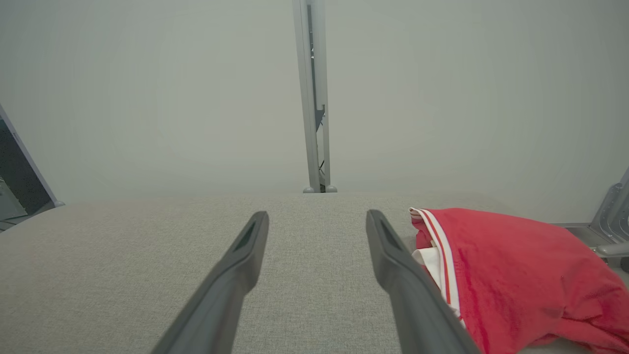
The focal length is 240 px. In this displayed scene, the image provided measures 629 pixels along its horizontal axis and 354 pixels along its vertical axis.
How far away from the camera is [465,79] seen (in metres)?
0.65

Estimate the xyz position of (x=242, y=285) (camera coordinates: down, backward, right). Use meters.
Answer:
(0.031, -0.082, -0.024)

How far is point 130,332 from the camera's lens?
0.848 ft

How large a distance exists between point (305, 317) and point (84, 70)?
0.95 m

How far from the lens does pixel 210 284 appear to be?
0.240 ft

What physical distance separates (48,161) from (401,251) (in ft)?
4.08

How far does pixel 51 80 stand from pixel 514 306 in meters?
1.20

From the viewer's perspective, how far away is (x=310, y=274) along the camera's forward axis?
0.31 m

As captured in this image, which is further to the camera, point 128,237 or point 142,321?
point 128,237

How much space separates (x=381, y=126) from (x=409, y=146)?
11.1 centimetres

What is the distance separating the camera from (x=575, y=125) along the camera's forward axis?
0.67 m

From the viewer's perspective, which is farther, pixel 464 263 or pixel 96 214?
pixel 96 214

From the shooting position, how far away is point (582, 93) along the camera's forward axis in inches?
24.81

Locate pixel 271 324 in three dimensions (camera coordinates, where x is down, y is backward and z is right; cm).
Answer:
(13.6, -25.5, -4.5)

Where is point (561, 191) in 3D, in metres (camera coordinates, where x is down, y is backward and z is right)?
(-0.014, -0.764, 0.816)

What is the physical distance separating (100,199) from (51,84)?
0.41 metres

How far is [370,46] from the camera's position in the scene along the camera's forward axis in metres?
0.64

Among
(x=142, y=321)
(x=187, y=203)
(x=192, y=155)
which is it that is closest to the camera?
(x=142, y=321)

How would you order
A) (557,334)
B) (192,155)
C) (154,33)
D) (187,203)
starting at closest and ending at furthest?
(557,334), (187,203), (154,33), (192,155)

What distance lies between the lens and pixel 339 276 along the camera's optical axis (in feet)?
1.00

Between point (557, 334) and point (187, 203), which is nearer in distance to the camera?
point (557, 334)

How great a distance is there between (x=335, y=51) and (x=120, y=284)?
68.9cm

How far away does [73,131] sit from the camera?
0.78m
